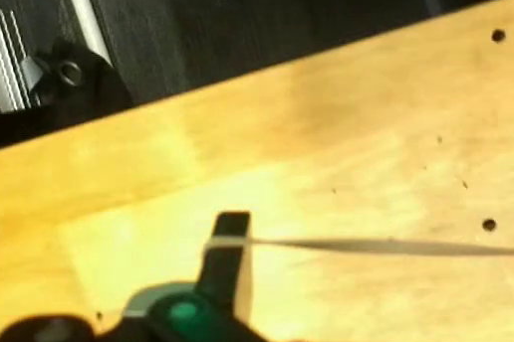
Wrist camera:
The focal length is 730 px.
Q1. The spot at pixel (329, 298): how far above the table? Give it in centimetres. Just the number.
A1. 0.0

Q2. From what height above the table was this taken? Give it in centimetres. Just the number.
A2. 49.5

